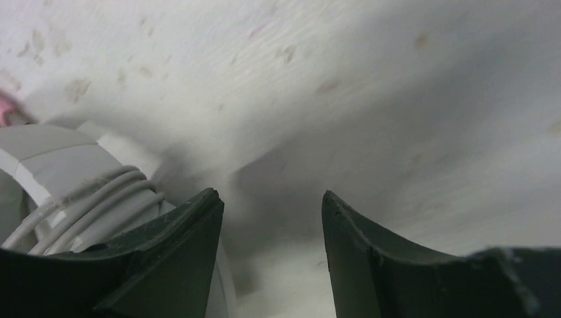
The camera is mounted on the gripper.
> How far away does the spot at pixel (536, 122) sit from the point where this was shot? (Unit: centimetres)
11.6 cm from the camera.
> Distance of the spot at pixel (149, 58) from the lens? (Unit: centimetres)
14.9 cm or so.
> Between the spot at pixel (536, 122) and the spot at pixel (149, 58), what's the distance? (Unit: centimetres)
That's roughly 18.1 cm.
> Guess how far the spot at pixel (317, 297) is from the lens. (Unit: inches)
Its depth is about 7.3 in.
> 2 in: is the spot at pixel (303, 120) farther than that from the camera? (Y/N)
Y
